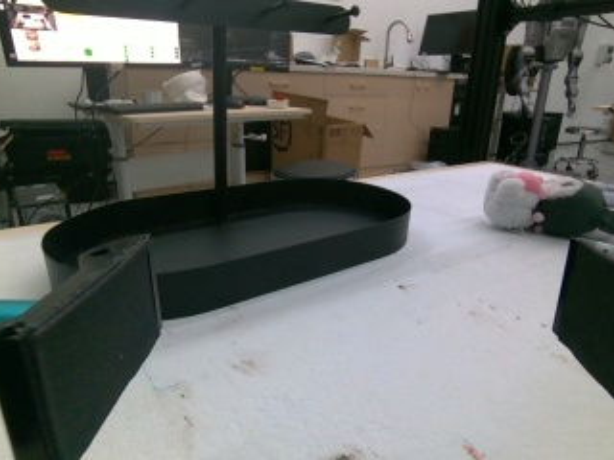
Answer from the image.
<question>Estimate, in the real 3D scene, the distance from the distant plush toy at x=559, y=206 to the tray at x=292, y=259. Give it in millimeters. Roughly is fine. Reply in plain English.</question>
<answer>Estimated: 262 mm.</answer>
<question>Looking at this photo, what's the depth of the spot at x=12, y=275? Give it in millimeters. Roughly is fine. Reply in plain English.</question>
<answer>Estimated at 290 mm.</answer>
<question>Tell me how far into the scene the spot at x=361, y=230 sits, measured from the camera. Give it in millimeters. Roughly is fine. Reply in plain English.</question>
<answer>I'd say 305 mm.</answer>
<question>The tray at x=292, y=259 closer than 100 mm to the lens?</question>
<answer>no</answer>
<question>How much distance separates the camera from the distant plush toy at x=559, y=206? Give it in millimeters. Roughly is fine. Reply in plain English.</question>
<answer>The camera is 373 mm from the distant plush toy at x=559, y=206.</answer>
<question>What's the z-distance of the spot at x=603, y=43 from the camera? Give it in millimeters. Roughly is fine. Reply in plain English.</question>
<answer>It's 4459 mm away.</answer>
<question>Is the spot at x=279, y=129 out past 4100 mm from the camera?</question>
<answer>no</answer>
